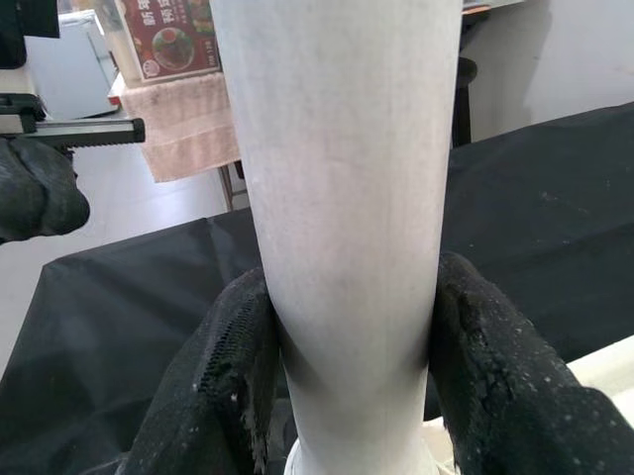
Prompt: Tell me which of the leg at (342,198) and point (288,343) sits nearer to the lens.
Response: The leg at (342,198)

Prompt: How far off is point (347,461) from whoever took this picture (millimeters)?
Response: 89 millimeters

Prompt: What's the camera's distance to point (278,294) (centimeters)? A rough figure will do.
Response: 7 centimeters

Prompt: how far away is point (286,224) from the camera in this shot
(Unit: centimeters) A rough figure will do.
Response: 6 centimeters

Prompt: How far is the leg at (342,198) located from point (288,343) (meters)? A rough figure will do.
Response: 0.03 meters

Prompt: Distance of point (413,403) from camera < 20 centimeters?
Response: Yes

